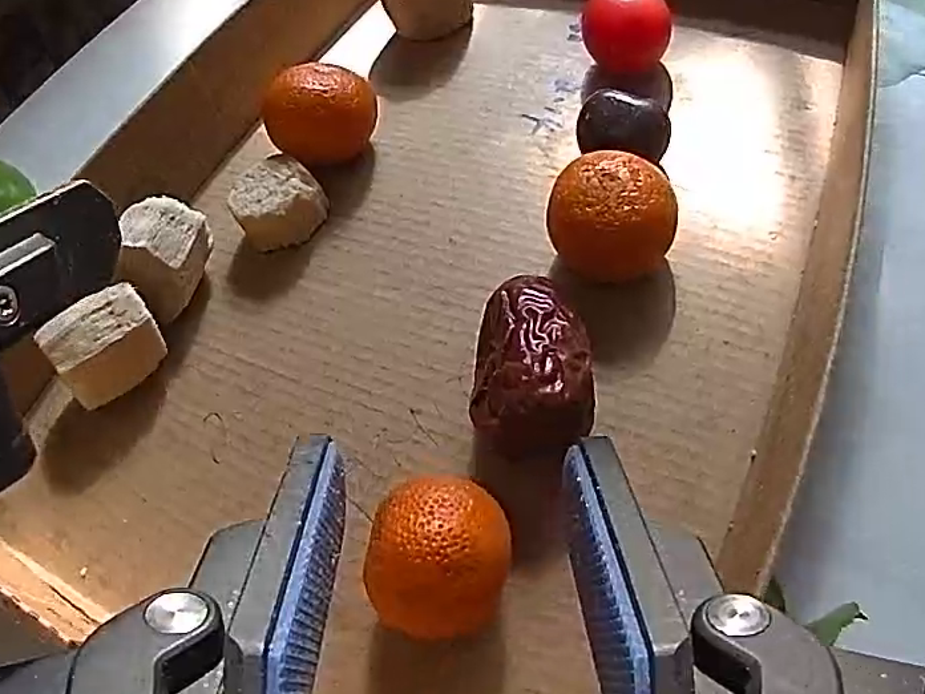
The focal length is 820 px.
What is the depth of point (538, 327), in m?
0.172
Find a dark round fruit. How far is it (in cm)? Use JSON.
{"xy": [622, 126], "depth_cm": 21.6}
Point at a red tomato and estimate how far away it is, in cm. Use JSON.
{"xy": [626, 23], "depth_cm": 24.1}
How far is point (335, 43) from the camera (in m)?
0.307
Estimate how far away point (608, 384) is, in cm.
18.7
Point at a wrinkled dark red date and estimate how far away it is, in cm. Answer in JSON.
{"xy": [533, 366], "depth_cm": 16.5}
